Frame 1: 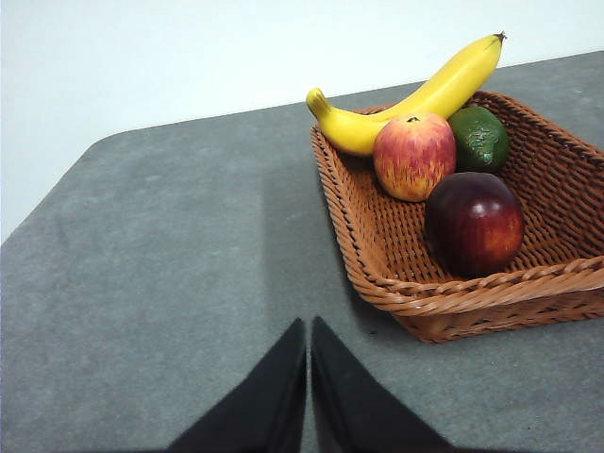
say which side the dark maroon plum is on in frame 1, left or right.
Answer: right
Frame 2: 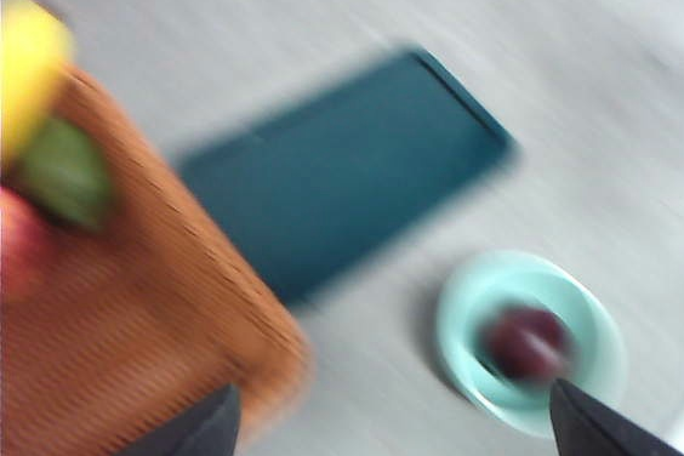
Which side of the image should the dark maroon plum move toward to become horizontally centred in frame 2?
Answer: left
